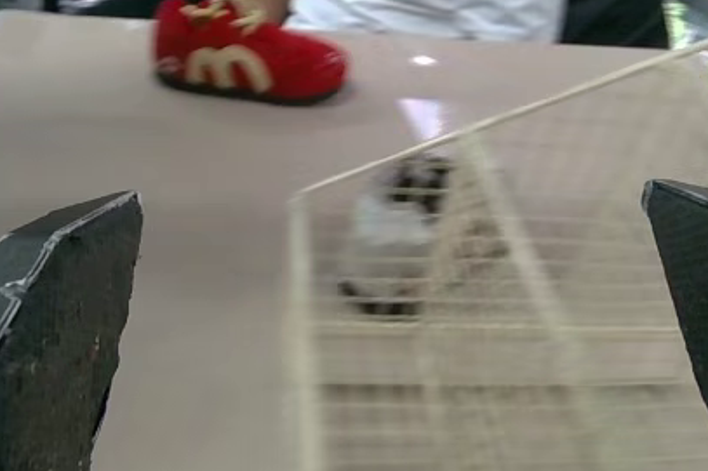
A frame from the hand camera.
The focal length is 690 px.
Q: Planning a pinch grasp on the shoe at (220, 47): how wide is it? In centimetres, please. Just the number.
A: 6.7
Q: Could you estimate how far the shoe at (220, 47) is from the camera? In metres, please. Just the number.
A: 0.518
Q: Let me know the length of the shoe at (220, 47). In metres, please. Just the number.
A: 0.147
